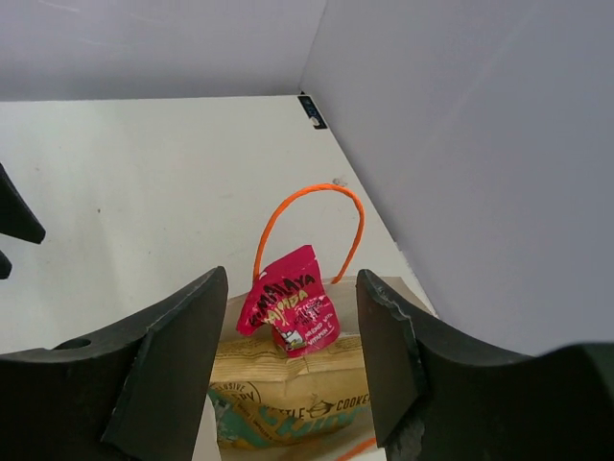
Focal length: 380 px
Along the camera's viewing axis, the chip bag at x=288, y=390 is 0.300 metres out.
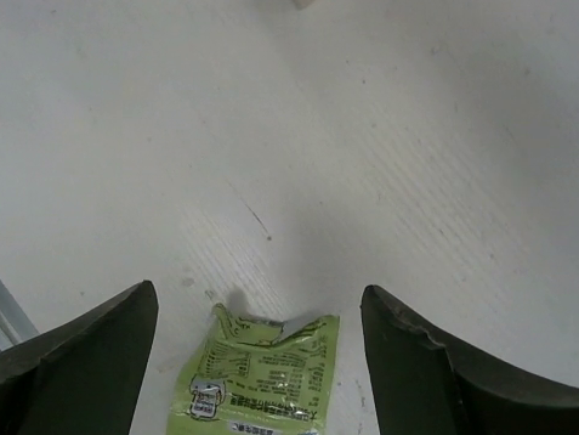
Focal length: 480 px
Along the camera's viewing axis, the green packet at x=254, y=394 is 0.265 metres out.
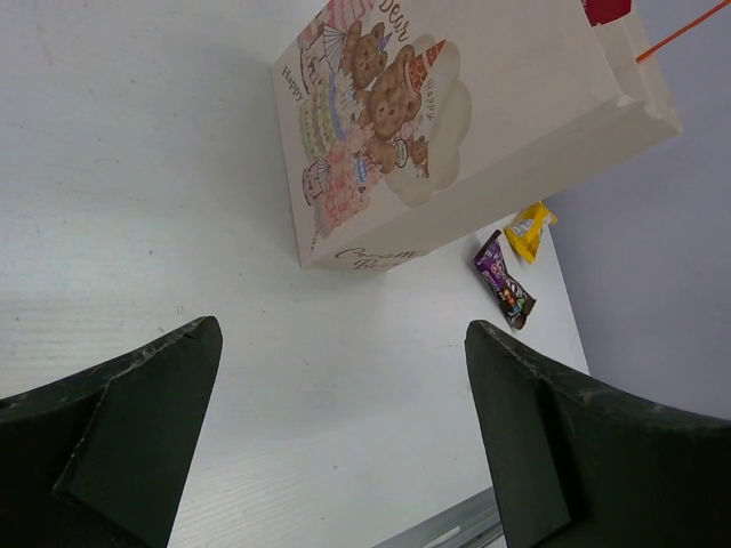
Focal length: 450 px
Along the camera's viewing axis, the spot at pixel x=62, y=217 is 0.284 metres out.
